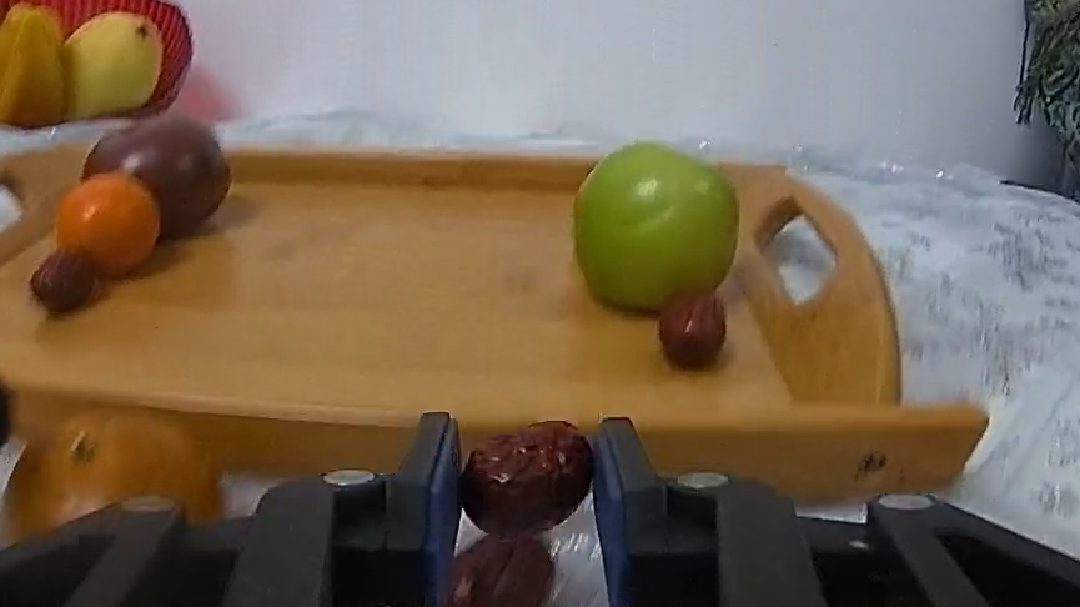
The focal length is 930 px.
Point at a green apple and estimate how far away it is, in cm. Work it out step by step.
Position in the image: (652, 211)
Endpoints: (656, 144), (656, 310)
Span in pixels = 310 − 144 = 166 px
Real span ≈ 5.7 cm
Distance = focal length × real span / span in pixels = 930 × 5.7 / 166 = 31.9 cm
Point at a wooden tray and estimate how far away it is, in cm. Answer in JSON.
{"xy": [353, 296], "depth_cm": 33.4}
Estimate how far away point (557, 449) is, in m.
0.14
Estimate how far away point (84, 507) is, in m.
0.17
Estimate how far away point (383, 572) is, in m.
0.10
